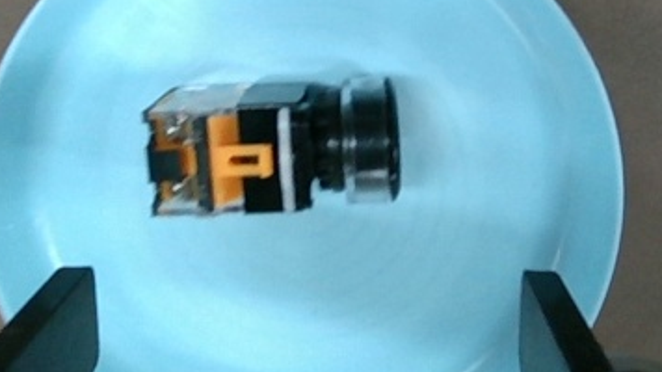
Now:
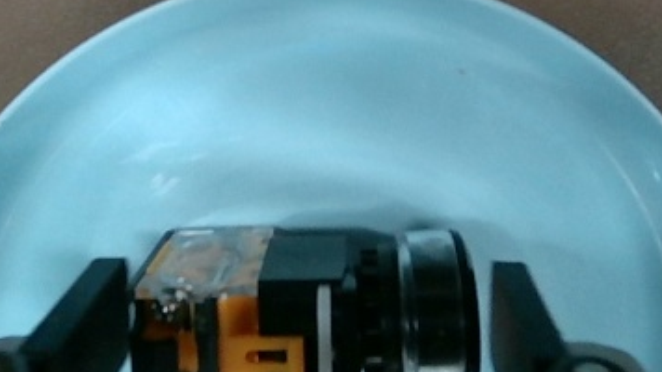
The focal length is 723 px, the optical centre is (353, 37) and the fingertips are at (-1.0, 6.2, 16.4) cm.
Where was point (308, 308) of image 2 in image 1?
[273, 123]
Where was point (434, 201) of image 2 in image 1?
[375, 62]
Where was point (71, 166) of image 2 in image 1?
[98, 39]
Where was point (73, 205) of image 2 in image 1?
[102, 70]
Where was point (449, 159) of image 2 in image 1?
[385, 28]
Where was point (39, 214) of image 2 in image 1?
[76, 77]
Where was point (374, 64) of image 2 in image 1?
out of view
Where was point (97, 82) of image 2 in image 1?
out of view
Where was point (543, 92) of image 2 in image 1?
out of view
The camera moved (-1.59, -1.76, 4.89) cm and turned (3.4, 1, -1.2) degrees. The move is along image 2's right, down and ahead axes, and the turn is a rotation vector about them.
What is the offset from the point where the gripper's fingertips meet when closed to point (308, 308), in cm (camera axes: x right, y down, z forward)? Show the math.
Match in image 1: (273, 123)
Lens distortion: small
Corrected for the turn = (273, 123) rotated by (-3.4, -1, 1.2) degrees = (257, 165)
Parallax in y = 165 - 308 = -143 px
Pixels from centre = 165 - 37 = 128 px
Depth = (focal length * move down - pixels from centre * move ahead) / parallax = (723 * (-1.76) - 128 * 4.89) / (-143) = (-1272.48 - 625.92) / (-143) = -1898.4 / (-143) = 13.3 cm
Right of the camera = (x - centre x) * depth / focal length = (308 - 353) * 13.3 / 723 = -0.8 cm
Down from the camera = (y - centre y) * depth / focal length = (308 - 37) * 13.3 / 723 = 5.0 cm
From the fingertips = (right, down, depth) - fingertips = (-0.8, 5.0, 13.3) - (-1.0, 6.2, 16.4) = (0.2, -1.2, -3.1) cm
Between the fingers? maybe
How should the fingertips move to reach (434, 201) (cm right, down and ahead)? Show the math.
Match in image 1: (375, 62)
Lens distortion: small
Corrected for the turn = (375, 62) rotated by (-3.4, -1, 1.2) degrees = (361, 105)
Parallax in y = 105 - 201 = -96 px
Pixels from centre = 105 - 37 = 68 px
Depth = (focal length * move down - pixels from centre * move ahead) / parallax = (723 * (-1.76) - 68 * 4.89) / (-96) = (-1272.48 - 332.52) / (-96) = -1605 / (-96) = 16.7 cm
Right of the camera = (x - centre x) * depth / focal length = (434 - 353) * 16.7 / 723 = 1.9 cm
Down from the camera = (y - centre y) * depth / focal length = (201 - 37) * 16.7 / 723 = 3.8 cm
From the fingertips = (right, down, depth) - fingertips = (1.9, 3.8, 16.7) - (-1.0, 6.2, 16.4) = (2.9, -2.4, 0.3) cm
Between the fingers? no
